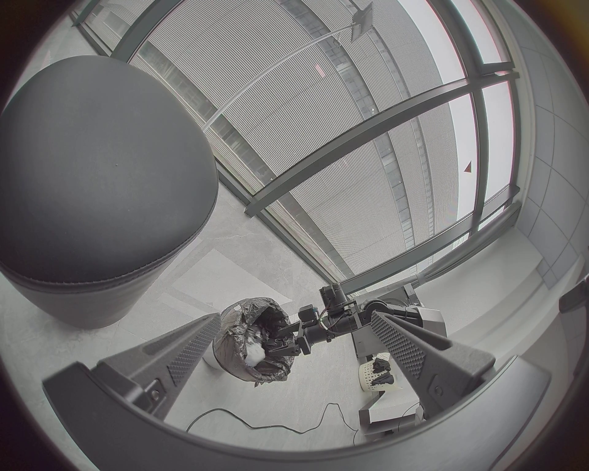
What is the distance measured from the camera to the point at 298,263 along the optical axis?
127.9cm

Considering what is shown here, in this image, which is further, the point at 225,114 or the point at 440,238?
the point at 440,238

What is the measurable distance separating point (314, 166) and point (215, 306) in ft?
2.69

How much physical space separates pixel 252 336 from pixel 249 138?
0.95 meters

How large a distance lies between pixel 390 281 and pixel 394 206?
1.06m

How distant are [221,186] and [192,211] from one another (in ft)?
2.83

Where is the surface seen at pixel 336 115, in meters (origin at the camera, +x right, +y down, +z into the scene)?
(0.231, -0.669, 0.736)

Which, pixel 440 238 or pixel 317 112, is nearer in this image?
pixel 317 112

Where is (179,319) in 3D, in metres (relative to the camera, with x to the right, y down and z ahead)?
(-0.359, 0.257, 0.391)

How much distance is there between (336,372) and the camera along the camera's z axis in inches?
36.55

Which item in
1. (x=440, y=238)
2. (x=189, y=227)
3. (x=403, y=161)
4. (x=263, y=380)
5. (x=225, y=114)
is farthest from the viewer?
(x=440, y=238)

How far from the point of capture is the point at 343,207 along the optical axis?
114.3 centimetres

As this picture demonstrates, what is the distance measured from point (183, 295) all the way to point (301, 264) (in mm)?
973

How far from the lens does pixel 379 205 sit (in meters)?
1.15

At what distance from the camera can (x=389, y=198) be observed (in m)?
1.11

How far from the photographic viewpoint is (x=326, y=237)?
4.354ft

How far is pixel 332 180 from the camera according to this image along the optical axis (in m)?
1.00

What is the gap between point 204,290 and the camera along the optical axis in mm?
521

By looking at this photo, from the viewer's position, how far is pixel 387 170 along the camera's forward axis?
3.145 feet

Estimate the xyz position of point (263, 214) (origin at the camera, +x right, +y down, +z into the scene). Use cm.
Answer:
(-21.2, -14.8, 108.1)

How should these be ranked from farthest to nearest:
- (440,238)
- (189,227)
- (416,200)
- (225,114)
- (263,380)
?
1. (440,238)
2. (416,200)
3. (225,114)
4. (263,380)
5. (189,227)

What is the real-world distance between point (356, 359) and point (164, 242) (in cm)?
190.5

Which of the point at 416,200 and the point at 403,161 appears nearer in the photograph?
the point at 403,161
